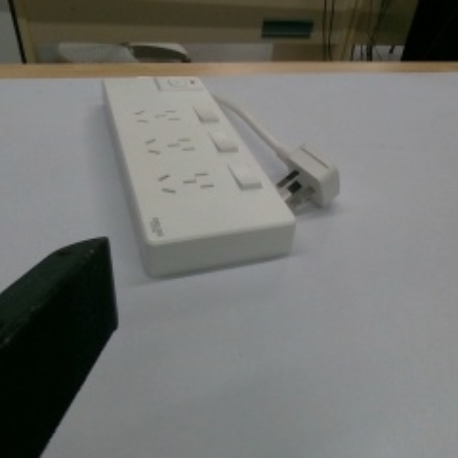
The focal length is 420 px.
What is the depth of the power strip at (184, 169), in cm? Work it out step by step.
Real span ≈ 8.7 cm
Endpoints: (128, 183), (253, 154)
Apparent span = sqrt((253 - 128)^2 + (183 - 154)^2) = 128 px
Depth = focal length * real span / apparent span = 420 * 8.7 / 128 = 28.5 cm
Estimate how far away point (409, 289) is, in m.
0.245
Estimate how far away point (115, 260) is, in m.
0.232
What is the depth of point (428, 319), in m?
0.228
